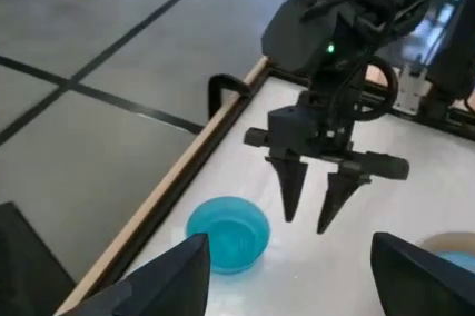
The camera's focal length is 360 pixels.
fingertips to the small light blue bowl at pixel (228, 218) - 43.2 centimeters.
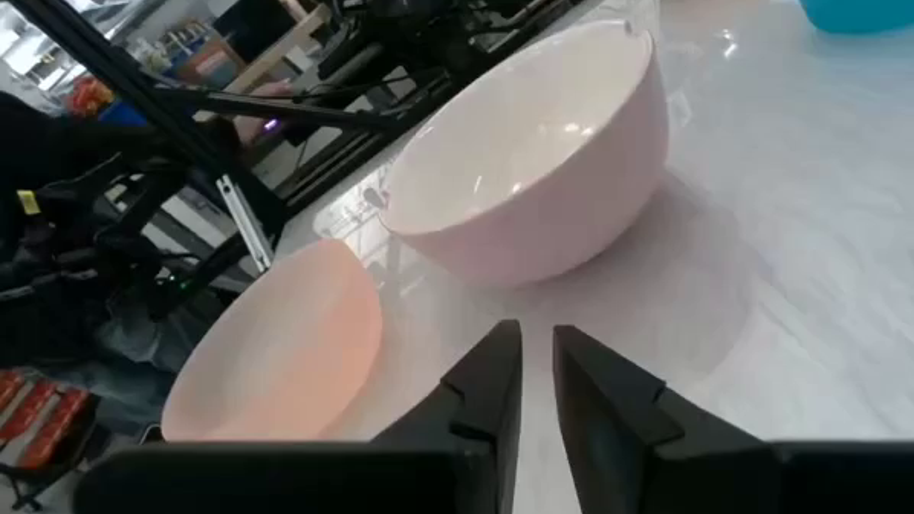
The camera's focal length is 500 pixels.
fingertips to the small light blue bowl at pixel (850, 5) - 33.3 centimeters.
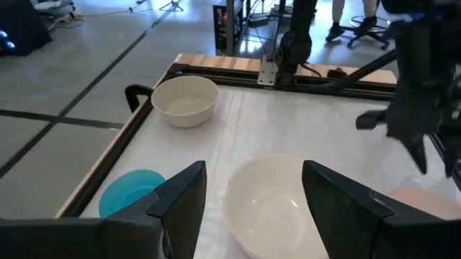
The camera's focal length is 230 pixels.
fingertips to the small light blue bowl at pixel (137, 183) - 39.3 centimeters.
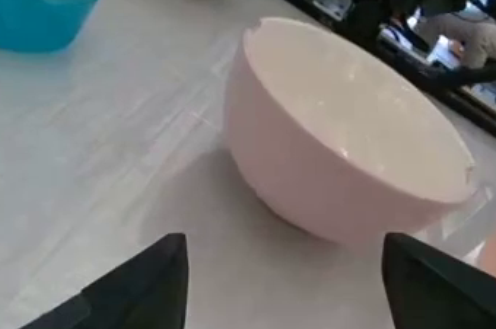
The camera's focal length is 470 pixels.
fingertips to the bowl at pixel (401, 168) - 27.5 centimeters.
